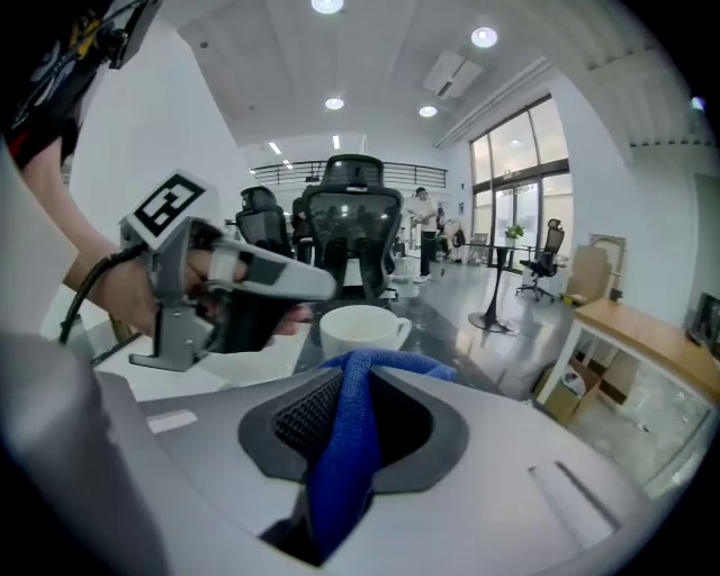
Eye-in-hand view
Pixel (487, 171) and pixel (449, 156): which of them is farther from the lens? Pixel (449, 156).
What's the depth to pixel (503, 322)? 1.32 meters.
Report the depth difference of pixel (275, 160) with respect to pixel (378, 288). 3.47 meters.
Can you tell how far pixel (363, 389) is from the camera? 0.10 meters.
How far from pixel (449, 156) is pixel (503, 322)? 6.22 meters.
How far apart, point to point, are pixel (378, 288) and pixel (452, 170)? 6.31 meters.
